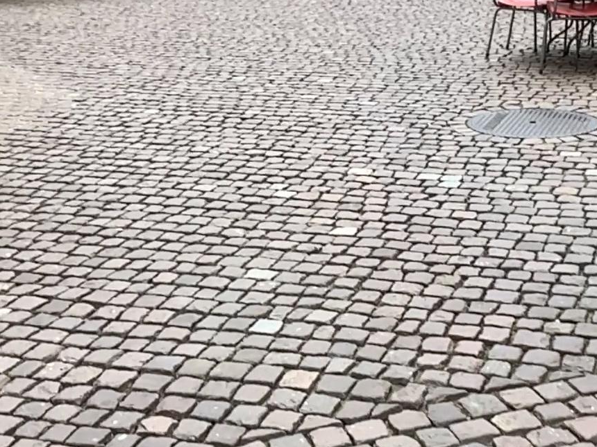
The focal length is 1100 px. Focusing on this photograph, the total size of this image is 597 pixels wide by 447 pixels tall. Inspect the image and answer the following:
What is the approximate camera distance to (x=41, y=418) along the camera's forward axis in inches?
120

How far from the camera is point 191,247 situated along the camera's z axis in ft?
14.1

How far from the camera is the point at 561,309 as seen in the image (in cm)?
354

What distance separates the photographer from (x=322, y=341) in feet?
11.2

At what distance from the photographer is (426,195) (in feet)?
15.8

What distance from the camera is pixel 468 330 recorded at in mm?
3421

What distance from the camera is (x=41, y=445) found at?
2.91m

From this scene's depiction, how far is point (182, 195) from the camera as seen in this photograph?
498 cm

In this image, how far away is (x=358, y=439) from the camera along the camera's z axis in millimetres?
2818
